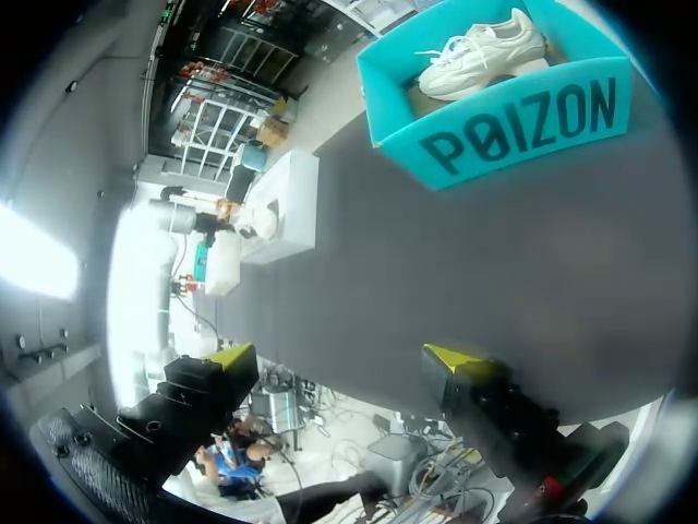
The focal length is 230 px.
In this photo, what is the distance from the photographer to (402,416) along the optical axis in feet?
3.138

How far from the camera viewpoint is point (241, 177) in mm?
1580

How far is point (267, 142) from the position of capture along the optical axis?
2.976 m

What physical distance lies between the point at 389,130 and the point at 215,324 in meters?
1.854

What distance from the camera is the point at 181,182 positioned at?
3738mm

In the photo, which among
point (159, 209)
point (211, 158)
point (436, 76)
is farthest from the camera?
point (211, 158)

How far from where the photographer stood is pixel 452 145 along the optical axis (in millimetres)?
241

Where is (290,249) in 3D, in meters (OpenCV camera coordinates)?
(-0.147, -0.040, 0.644)

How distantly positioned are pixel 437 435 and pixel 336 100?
2.957m

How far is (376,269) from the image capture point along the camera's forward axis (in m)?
0.444

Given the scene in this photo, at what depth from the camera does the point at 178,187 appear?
11.910ft

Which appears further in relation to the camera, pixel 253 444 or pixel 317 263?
pixel 253 444

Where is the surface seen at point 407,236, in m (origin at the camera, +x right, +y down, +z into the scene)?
(0.116, -0.048, 0.398)

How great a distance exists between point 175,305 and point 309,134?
344.9 cm

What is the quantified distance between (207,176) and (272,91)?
2.374m

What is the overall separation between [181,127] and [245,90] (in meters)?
1.548

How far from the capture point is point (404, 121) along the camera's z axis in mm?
348

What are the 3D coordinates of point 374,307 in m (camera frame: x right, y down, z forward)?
(0.063, 0.085, 0.436)

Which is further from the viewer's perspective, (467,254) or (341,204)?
(341,204)

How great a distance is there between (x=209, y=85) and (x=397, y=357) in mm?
3510

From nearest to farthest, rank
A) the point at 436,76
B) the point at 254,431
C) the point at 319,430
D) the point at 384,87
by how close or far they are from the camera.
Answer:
1. the point at 436,76
2. the point at 384,87
3. the point at 319,430
4. the point at 254,431

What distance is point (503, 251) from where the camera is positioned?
0.265 meters

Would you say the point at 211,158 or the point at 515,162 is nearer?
the point at 515,162
